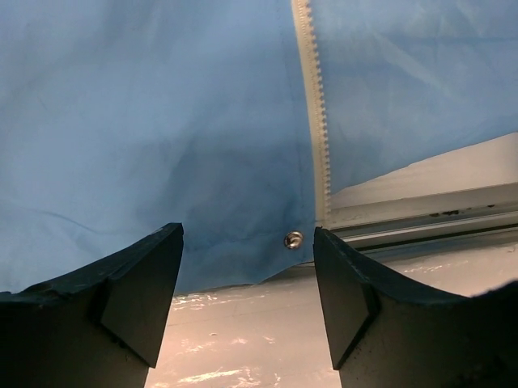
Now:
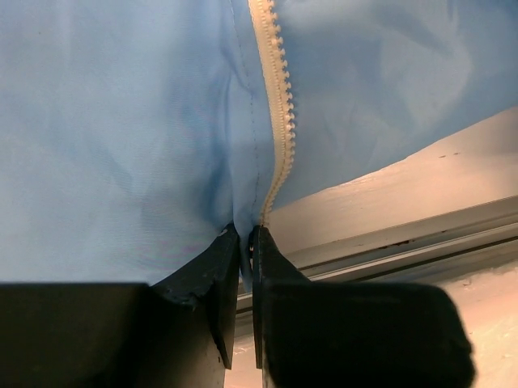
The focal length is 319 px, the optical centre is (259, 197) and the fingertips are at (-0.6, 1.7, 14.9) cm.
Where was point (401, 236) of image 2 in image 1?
[453, 205]
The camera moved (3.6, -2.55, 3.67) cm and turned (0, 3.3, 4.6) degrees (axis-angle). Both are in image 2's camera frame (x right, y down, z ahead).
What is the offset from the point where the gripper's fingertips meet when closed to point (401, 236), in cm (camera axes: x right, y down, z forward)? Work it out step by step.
Same point in image 1: (453, 205)
Lens distortion: small
Corrected for the turn = (453, 205) rotated by (0, -3.3, -4.6) degrees = (429, 190)
Parallax in y = 190 - 236 = -46 px
Pixels from centre = 190 - 197 = -7 px
Depth = (focal length * move down - pixels from centre * move ahead) / parallax = (319 * (-2.55) - (-7) * 3.67) / (-46) = (-813.45 - (-25.69)) / (-46) = -787.76 / (-46) = 17.1 cm
Right of the camera = (x - centre x) * depth / focal length = (401 - 259) * 17.1 / 319 = 7.6 cm
Down from the camera = (y - centre y) * depth / focal length = (236 - 197) * 17.1 / 319 = 2.1 cm
Offset = (right, down, depth) - fingertips = (7.6, 2.1, 17.1) - (-0.6, 1.7, 14.9) = (8.2, 0.4, 2.2) cm
Is that point where the fingertips would close? no
